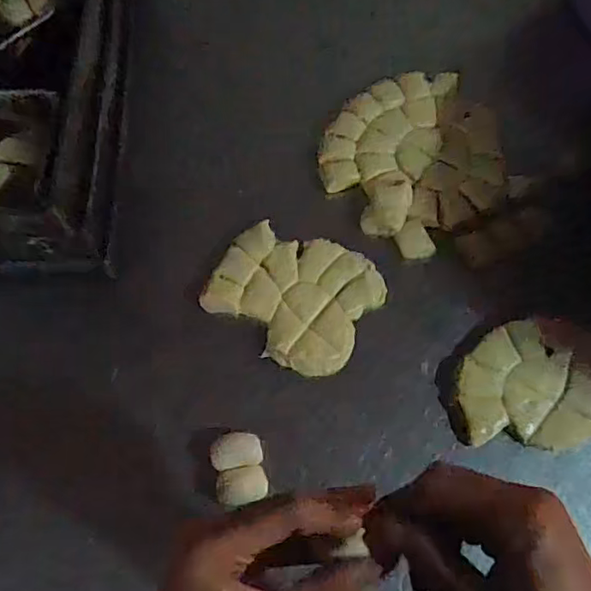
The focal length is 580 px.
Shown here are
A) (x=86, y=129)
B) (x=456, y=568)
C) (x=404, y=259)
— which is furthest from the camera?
(x=404, y=259)

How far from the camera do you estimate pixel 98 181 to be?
1.590 ft

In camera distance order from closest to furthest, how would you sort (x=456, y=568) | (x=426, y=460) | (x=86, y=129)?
1. (x=456, y=568)
2. (x=86, y=129)
3. (x=426, y=460)

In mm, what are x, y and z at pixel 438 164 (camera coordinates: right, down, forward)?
(149, -138, 605)

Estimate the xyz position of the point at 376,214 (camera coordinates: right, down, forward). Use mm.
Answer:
(81, -81, 582)

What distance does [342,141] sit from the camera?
24.15 inches

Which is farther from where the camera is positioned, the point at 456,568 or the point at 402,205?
the point at 402,205

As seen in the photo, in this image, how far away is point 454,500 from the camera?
28.1 cm

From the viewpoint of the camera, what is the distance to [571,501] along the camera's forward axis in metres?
0.515

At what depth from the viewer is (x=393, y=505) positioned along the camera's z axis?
0.293m

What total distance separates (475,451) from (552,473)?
71 mm

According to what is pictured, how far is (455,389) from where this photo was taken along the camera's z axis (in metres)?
0.533

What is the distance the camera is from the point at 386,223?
22.72 inches

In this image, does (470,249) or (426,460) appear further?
(470,249)

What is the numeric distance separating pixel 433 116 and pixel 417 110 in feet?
0.062

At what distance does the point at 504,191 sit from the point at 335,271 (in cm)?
19.8

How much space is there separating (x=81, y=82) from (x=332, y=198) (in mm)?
257

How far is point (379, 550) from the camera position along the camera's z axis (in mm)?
293

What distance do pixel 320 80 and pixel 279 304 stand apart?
0.291 m

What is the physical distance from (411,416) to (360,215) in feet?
0.671

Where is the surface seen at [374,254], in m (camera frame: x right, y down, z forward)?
(0.079, -0.040, 0.573)

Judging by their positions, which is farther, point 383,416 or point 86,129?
point 383,416

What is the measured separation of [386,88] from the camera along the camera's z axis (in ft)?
2.066
